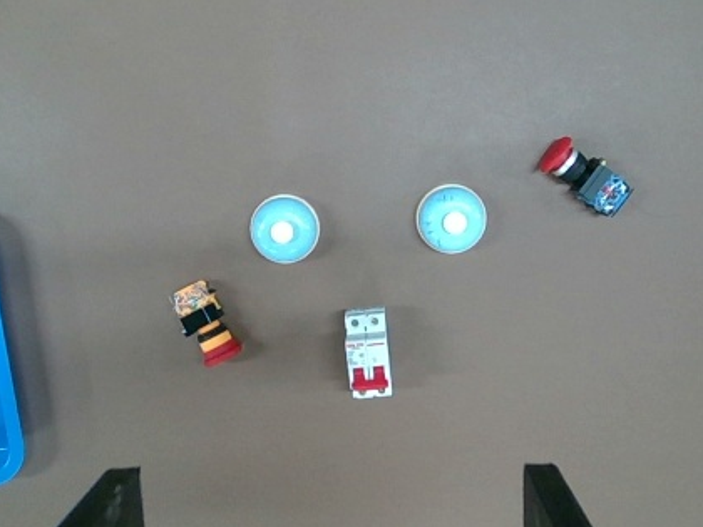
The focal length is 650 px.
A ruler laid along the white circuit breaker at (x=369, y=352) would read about 8 cm.
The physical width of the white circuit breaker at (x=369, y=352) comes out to 4 cm.
